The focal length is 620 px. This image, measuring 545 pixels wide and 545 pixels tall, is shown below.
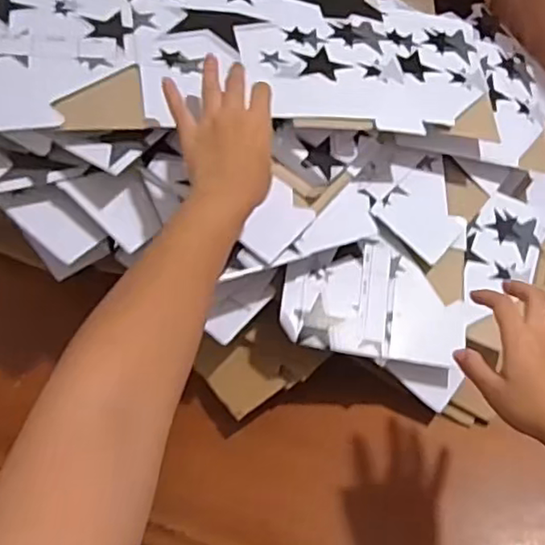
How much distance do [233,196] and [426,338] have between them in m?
0.287

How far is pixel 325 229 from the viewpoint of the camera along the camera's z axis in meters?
0.632

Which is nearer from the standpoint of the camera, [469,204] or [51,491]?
[51,491]

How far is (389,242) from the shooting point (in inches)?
26.74

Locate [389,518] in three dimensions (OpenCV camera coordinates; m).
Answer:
(0.123, 0.255, 0.616)

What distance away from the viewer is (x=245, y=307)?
25.63 inches

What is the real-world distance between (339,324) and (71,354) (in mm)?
341

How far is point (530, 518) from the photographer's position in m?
0.606

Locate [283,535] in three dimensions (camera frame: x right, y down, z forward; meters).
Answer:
(0.015, 0.269, 0.623)

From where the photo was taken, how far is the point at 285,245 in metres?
0.613

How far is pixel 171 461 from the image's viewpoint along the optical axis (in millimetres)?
675

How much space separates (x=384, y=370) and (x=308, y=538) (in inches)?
7.35

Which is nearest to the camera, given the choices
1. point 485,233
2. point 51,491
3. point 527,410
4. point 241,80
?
point 51,491

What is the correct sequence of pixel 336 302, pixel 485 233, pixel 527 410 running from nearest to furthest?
pixel 527 410
pixel 336 302
pixel 485 233

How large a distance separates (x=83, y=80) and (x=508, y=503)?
59.6 cm

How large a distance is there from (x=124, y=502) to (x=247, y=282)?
0.363 meters

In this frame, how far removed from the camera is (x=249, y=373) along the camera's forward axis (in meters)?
0.688

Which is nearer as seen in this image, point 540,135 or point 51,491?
point 51,491

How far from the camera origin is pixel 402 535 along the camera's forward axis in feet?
1.981

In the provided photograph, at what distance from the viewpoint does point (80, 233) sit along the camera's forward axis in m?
0.624

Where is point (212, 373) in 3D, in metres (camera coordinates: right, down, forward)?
(-0.060, 0.114, 0.699)

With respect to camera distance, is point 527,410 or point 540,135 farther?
point 540,135

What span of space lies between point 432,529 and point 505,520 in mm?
83
